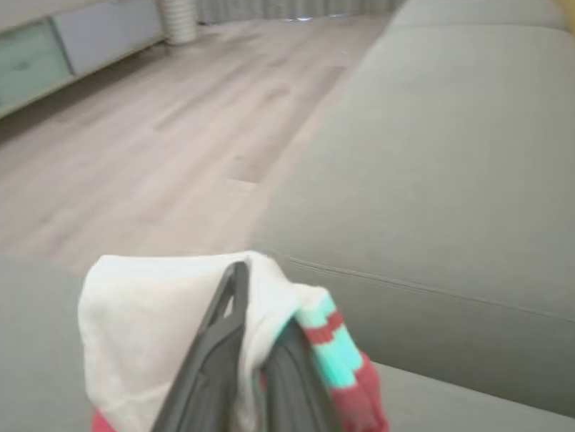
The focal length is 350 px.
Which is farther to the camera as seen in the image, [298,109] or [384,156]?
[298,109]

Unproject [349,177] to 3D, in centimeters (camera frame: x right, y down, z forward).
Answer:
(8.9, -5.5, 53.8)

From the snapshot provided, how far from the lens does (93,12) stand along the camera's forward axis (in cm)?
204.8

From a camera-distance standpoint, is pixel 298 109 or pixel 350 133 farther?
pixel 298 109

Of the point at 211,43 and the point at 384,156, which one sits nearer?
the point at 384,156

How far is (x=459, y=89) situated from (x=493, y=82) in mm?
76

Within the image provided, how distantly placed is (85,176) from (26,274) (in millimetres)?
1079

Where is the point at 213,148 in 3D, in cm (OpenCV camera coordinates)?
(-30.6, -27.9, 145.7)

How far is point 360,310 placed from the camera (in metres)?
0.437

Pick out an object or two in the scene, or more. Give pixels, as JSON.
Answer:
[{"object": "garment", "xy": [131, 328]}]

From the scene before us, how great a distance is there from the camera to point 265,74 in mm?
2146

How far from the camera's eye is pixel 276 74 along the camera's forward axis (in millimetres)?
2125

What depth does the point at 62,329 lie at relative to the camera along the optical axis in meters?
0.336

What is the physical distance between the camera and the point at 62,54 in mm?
1919

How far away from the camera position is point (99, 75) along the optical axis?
2564mm

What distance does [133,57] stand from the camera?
2.878 metres

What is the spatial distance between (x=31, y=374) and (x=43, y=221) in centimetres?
105.0

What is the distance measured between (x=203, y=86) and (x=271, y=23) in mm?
1570
